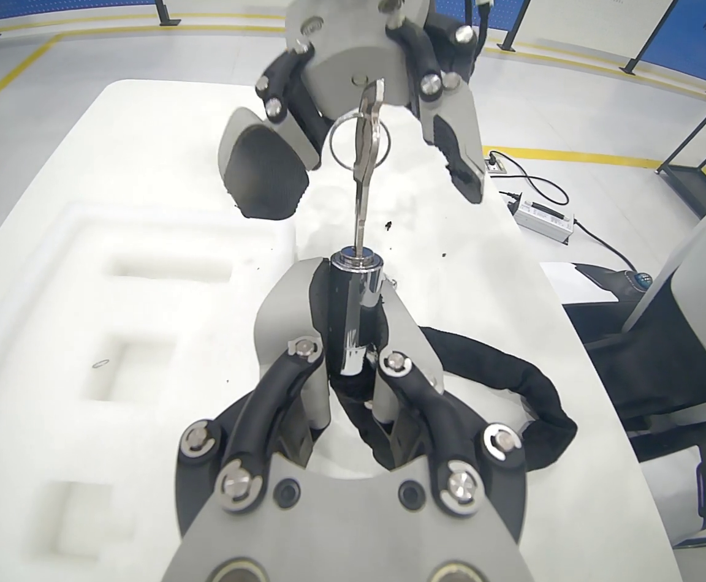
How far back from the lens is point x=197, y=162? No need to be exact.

14 inches.

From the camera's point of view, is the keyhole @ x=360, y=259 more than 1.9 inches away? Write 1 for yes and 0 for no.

1

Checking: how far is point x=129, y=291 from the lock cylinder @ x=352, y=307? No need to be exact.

8 inches.

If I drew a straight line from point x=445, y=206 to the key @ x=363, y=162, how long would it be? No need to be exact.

13 inches.

